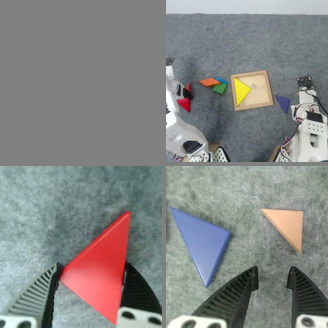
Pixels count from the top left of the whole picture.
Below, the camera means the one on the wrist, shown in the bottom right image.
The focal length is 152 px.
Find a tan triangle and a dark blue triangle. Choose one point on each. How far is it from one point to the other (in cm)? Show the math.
Tan triangle: at (287, 226), depth ≈ 12.2 cm
Dark blue triangle: at (203, 240), depth ≈ 11.4 cm
Difference across the image ≈ 6.5 cm
Depth difference = 12.2 - 11.4 = 0.8 cm
Distance = √(difference across the image² + depth difference²) = √(6.5² + 0.8²) = 6.5 cm
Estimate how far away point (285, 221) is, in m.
0.122
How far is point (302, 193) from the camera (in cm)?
13.2
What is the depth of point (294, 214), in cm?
12.3
